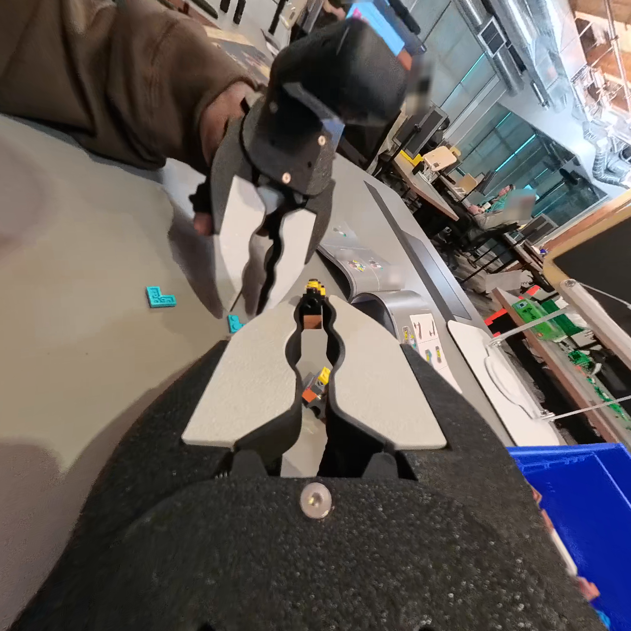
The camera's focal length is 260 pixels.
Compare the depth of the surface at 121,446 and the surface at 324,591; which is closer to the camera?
the surface at 324,591
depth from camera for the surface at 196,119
21.4cm
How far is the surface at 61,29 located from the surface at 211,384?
29.7cm
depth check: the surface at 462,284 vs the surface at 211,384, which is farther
the surface at 462,284
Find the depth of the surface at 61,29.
19.1cm
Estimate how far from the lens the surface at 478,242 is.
377.0cm
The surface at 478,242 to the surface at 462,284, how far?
63.5cm
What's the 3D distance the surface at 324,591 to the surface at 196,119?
28.2cm
